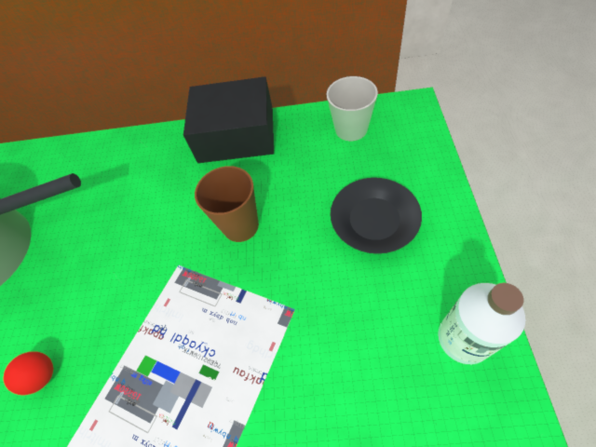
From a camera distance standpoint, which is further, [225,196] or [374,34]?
[374,34]

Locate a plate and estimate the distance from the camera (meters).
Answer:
[375, 215], 0.626 meters

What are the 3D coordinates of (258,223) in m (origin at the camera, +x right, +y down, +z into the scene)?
(-0.067, -0.001, 0.640)

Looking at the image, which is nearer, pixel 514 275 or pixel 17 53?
pixel 17 53

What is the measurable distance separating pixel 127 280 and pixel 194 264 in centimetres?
11.2

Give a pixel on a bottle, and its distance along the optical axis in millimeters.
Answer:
(482, 322), 401 millimeters

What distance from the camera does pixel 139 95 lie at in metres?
1.105

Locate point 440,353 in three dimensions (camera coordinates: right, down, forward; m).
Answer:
(0.191, 0.175, 0.509)

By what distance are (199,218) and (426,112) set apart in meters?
0.478

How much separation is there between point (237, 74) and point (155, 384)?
0.839 m

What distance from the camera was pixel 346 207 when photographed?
63.4 centimetres

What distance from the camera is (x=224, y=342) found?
1.799 feet

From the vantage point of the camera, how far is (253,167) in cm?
71.4

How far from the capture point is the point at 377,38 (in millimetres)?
1000

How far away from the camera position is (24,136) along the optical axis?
121.0 centimetres

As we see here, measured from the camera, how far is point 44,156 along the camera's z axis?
79.0 centimetres

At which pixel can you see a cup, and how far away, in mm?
[351,99], 717 mm

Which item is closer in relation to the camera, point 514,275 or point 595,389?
point 595,389

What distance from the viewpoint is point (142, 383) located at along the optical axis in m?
0.531

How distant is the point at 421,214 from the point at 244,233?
28.3 cm
